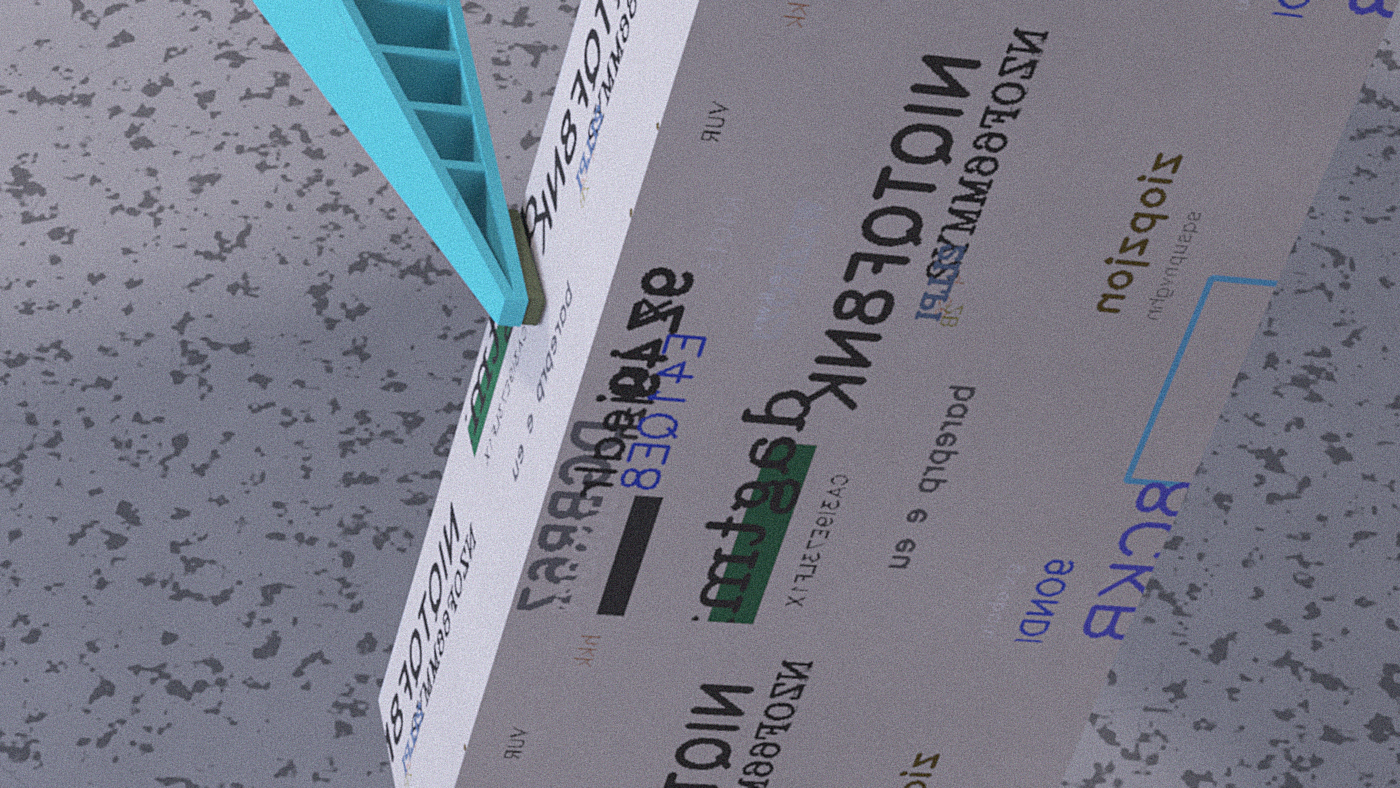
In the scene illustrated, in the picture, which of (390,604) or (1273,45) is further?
(390,604)

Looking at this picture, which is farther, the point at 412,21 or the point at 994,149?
the point at 412,21

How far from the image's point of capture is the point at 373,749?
718 mm

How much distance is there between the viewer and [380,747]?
0.718m

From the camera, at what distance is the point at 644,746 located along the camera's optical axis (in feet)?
1.787

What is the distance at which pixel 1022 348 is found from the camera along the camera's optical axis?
1.681 ft

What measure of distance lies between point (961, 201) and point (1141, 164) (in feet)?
0.073

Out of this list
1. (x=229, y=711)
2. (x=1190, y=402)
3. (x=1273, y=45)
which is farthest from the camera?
(x=229, y=711)

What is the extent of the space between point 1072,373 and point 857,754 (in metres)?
0.068

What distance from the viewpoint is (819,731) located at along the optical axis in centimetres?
54.9

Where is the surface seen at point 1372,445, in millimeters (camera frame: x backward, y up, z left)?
(-766, -10, -125)

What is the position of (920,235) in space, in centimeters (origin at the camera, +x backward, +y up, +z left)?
(-49.7, 1.9, -2.7)

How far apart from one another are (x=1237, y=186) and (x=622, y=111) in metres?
0.075

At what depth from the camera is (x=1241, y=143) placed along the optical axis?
498 millimetres

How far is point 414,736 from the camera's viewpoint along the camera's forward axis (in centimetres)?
56.4

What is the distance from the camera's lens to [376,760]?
0.716m

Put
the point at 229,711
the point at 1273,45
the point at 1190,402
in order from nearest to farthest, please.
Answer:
1. the point at 1273,45
2. the point at 1190,402
3. the point at 229,711

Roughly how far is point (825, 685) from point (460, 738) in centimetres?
4.8

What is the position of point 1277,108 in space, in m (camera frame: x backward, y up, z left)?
(-0.495, 0.034, -0.069)

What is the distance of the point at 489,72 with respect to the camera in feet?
2.735

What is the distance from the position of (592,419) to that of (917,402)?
41mm

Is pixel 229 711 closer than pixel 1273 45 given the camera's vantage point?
No

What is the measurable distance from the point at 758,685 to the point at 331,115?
1.015 feet
